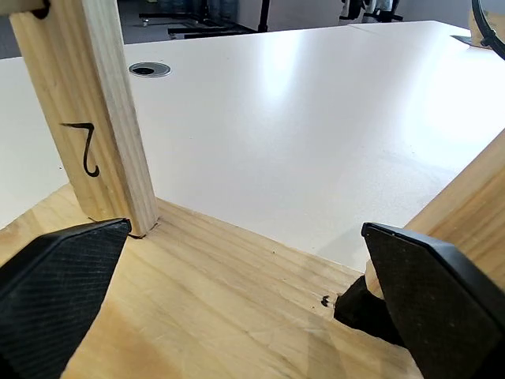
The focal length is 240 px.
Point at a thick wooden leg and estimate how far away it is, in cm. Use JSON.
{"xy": [71, 47], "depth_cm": 10.7}
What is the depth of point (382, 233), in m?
0.084
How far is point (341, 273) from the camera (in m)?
0.156
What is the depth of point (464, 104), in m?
0.394
